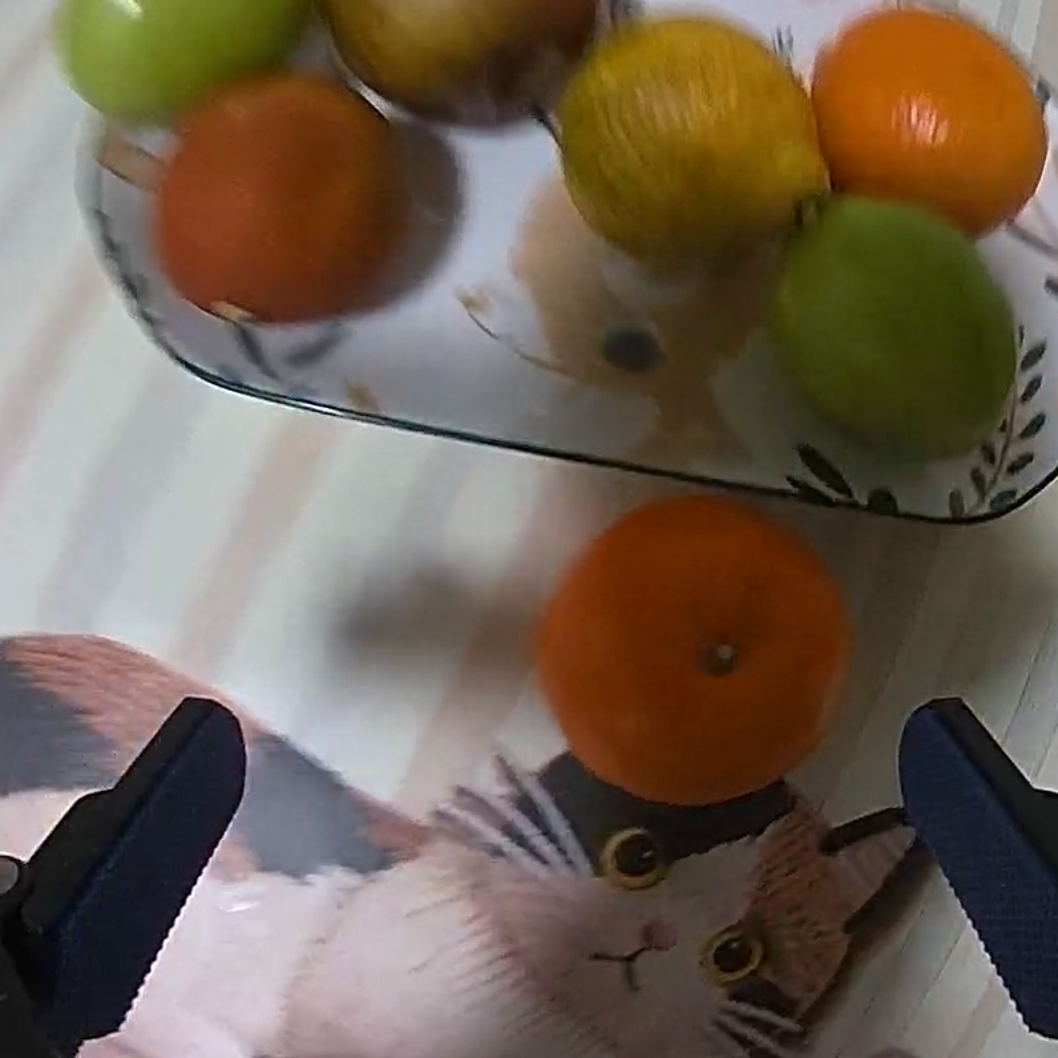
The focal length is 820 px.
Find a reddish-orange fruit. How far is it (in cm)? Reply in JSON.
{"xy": [698, 629], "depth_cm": 14.4}
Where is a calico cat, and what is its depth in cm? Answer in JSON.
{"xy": [484, 964], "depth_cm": 17.2}
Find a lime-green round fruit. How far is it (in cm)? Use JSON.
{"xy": [891, 323], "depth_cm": 14.9}
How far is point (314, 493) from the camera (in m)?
0.19
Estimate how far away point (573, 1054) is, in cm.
16.9
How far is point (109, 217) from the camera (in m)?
0.17
